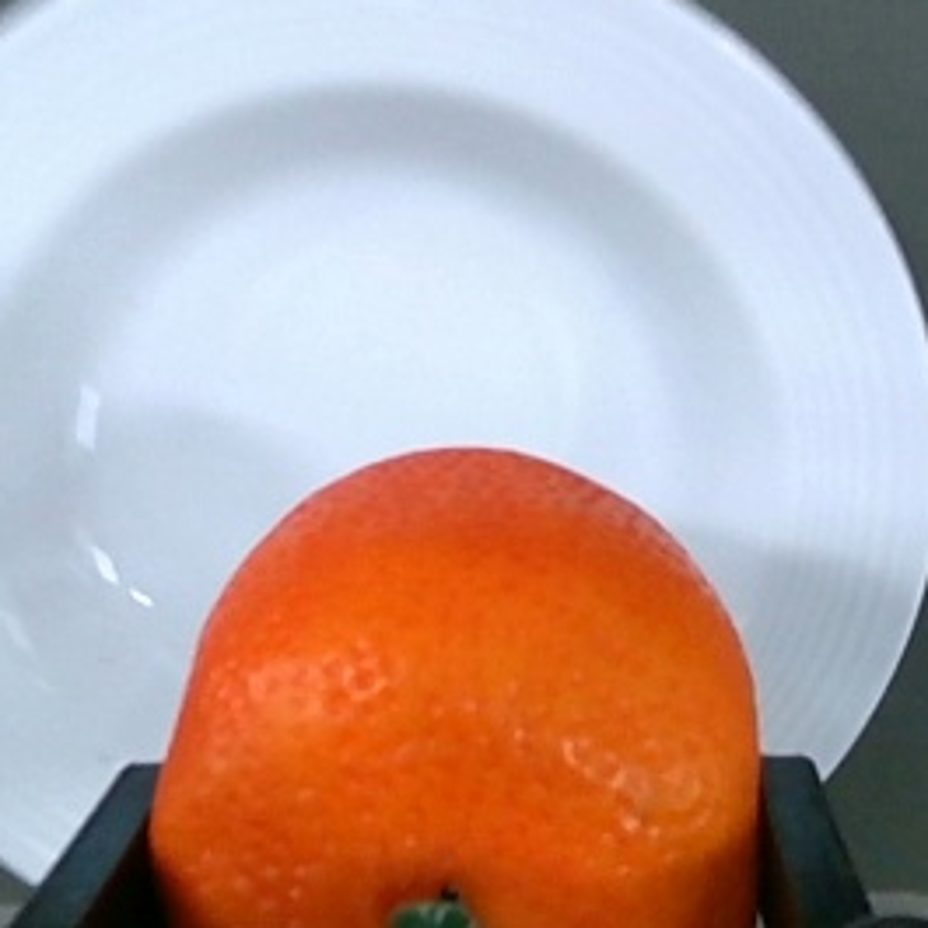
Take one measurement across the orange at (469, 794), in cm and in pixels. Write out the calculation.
Physical span: about 6.0 cm
Edge pixels: (159, 794), (758, 794)
Apparent span = 758 - 159 = 599 px
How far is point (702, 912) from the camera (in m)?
0.13
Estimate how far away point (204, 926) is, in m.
0.13
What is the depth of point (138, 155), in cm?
26.1
